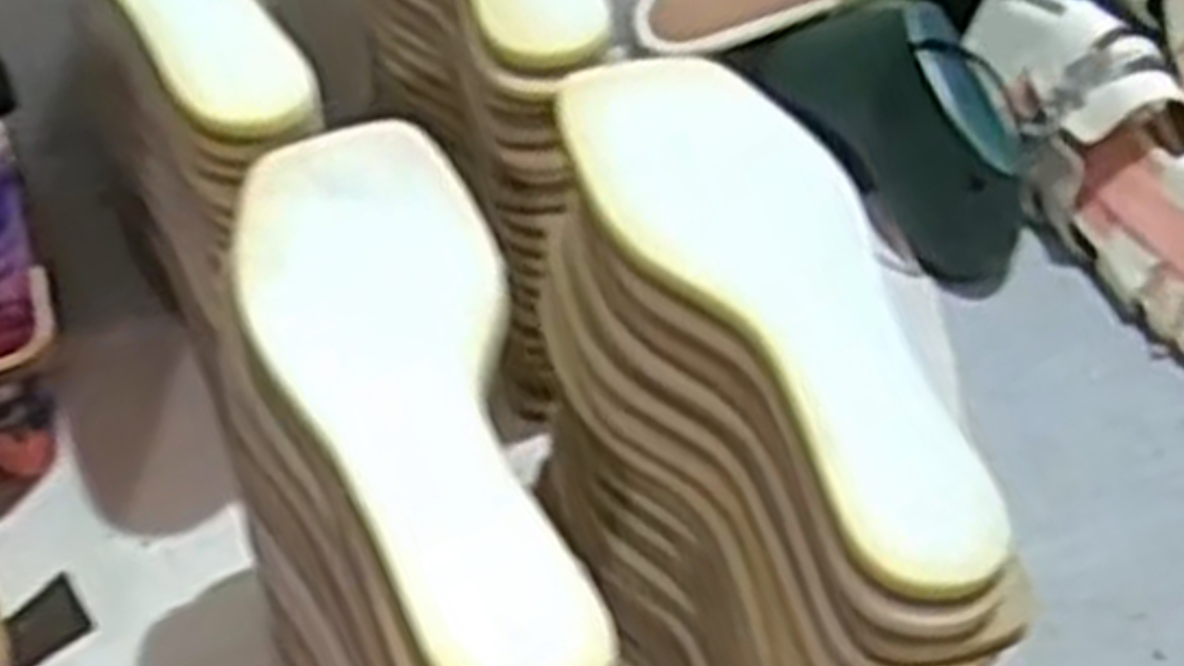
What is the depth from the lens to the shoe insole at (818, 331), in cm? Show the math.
Edge pixels: (615, 63), (1004, 564)
Real size across the line of sight ≈ 20.8 cm
Size in the image = sqrt((1004 - 615)^2 + (564 - 63)^2) = 634 px
Focal length ≈ 1720 px
Distance = focal length * real size / size in the image = 1720 * 20.8 / 634 = 56.4 cm
